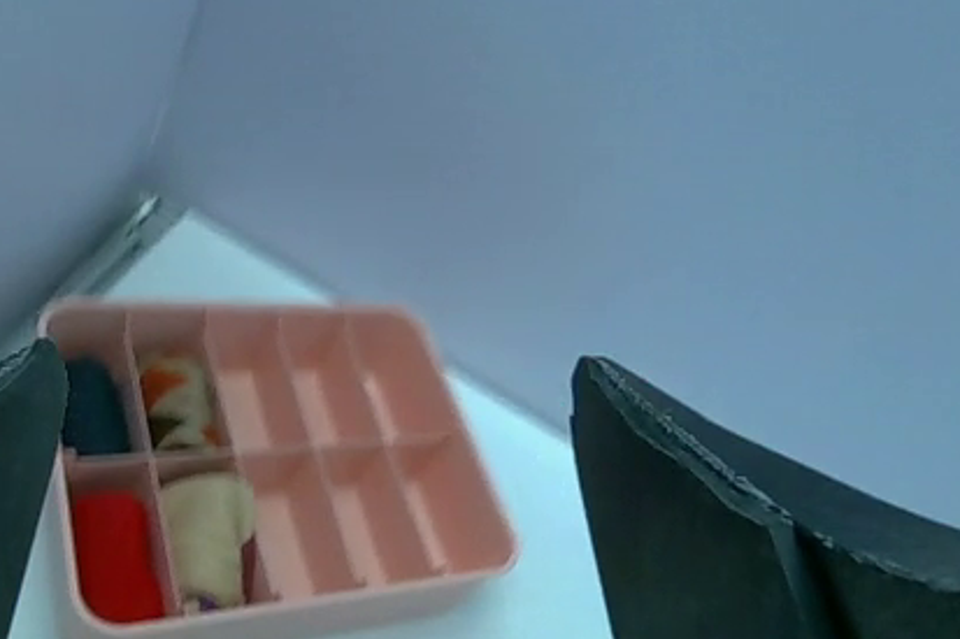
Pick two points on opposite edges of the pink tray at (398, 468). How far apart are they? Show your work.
True size ≈ 24.0 cm
Opposite edges: (259, 308), (296, 638)
Size in the image = sqrt((296 - 259)^2 + (638 - 308)^2) = 332 px
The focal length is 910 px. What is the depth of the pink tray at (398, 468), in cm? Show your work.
Depth = focal length * true size / size in the image = 910 * 24.0 / 332 = 65.8 cm
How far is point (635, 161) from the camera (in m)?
0.662
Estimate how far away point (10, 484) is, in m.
0.125
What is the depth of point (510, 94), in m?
0.670
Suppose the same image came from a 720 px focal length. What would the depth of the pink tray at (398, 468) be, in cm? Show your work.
Depth = focal length * true size / size in the image = 720 * 24.0 / 332 = 52.0 cm
